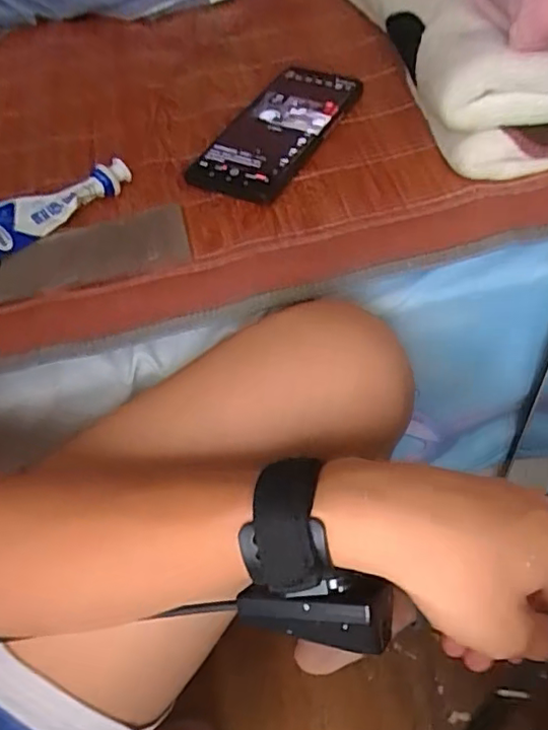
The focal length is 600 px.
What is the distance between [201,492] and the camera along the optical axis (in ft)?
0.85

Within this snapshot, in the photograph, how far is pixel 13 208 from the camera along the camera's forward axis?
18.20 inches

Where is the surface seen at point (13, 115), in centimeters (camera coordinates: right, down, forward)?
(-23.2, -22.3, 59.1)

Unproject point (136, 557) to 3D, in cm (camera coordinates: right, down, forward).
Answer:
(-5.8, 8.2, 25.5)

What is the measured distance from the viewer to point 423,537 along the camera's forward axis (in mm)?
223

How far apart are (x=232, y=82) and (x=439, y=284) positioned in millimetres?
326

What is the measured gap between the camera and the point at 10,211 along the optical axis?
18.22 inches

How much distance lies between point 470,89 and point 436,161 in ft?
0.17

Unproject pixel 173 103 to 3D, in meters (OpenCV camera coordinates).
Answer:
(-0.085, -0.224, 0.554)

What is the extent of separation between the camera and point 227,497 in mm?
254

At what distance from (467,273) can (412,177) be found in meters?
0.09

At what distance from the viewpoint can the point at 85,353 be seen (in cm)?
39.9

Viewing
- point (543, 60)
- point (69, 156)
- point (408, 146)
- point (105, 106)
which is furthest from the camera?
point (105, 106)

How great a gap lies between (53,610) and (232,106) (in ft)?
1.41

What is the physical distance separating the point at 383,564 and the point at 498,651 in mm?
64

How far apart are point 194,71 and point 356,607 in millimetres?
500

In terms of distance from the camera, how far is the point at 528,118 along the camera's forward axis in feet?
1.36

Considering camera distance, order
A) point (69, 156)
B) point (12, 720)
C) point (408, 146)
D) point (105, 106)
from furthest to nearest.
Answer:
point (105, 106), point (69, 156), point (408, 146), point (12, 720)

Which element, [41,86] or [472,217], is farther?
[41,86]

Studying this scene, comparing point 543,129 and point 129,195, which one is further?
point 129,195

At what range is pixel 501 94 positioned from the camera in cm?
40.4

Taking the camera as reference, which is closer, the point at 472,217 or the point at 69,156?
the point at 472,217

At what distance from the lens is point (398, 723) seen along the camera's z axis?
0.68 m
